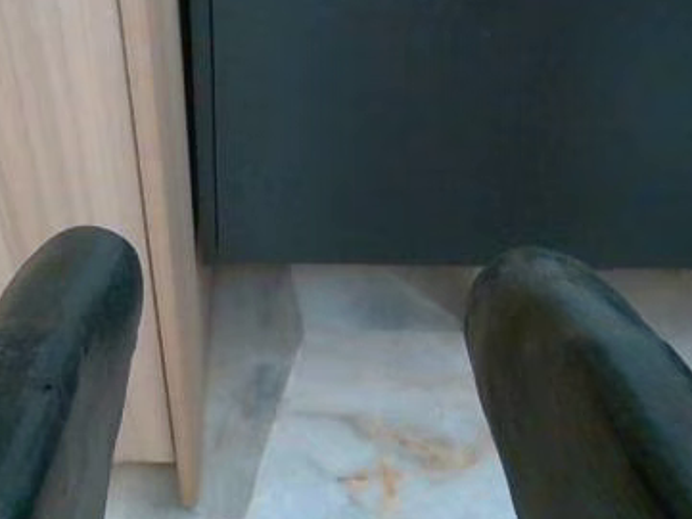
Of the two, the point at (259, 192) and the point at (290, 307), the farther is the point at (290, 307).
The depth of the point at (430, 426) is 98 centimeters.
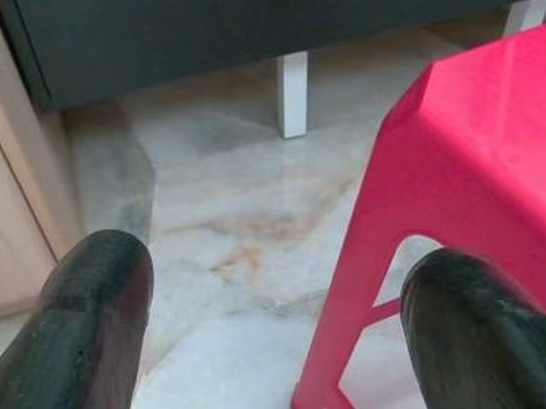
Of the two, the point at (459, 240) and the point at (34, 383), the farther is the point at (459, 240).
The depth of the point at (334, 186) is 93 centimeters.
